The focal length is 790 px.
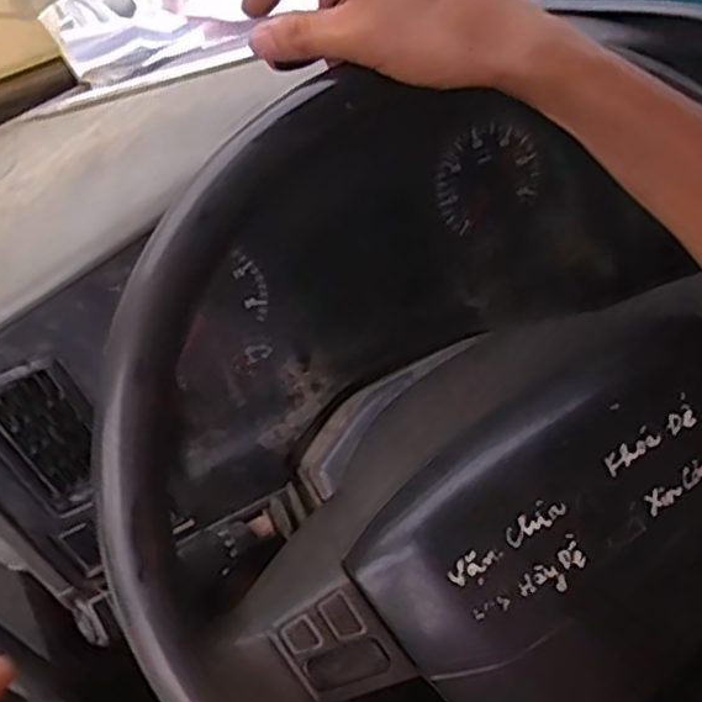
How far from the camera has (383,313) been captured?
61.3cm

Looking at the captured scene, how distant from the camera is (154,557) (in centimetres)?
37.5

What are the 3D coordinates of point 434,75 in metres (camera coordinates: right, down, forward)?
(0.041, -0.129, 0.381)

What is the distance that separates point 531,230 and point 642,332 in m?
0.207

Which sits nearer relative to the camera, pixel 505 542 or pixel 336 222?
pixel 505 542

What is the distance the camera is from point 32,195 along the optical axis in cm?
49.8

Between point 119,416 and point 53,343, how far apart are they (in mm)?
130

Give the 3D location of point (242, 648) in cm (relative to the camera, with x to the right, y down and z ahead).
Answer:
(-5.1, 14.2, 37.8)

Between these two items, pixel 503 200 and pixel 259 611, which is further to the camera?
pixel 503 200

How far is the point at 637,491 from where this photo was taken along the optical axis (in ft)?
1.283

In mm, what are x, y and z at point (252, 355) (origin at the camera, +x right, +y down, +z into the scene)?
(-72, 5, 607)

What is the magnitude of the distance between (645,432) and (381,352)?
259 millimetres

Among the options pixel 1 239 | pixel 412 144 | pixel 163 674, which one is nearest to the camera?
pixel 163 674

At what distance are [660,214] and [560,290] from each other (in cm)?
24.0

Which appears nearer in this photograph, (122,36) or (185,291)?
(185,291)

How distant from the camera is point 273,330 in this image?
23.67 inches

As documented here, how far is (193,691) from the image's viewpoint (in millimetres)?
370

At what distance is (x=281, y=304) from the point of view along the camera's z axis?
1.962 feet

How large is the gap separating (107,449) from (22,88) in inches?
18.23

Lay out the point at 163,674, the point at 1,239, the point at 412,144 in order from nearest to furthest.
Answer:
the point at 163,674, the point at 1,239, the point at 412,144

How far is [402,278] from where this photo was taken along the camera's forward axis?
2.011ft

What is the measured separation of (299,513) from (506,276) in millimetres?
250

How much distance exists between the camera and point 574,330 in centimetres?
46.0
